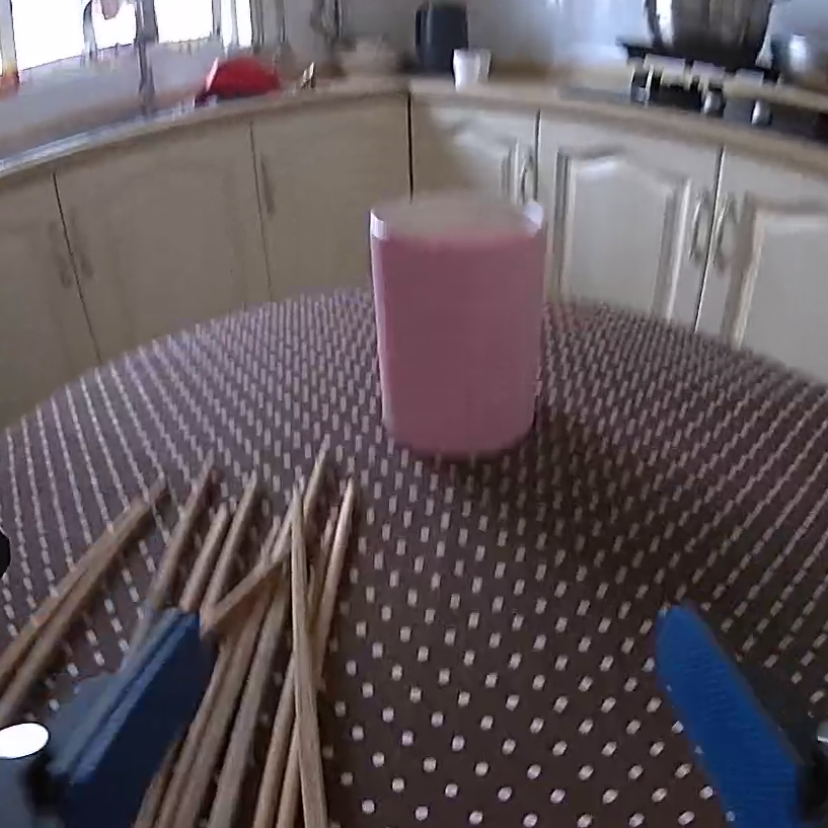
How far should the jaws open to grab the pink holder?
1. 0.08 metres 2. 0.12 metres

1

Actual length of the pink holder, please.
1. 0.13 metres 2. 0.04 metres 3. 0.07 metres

1

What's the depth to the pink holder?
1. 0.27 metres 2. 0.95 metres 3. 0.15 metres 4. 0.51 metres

1

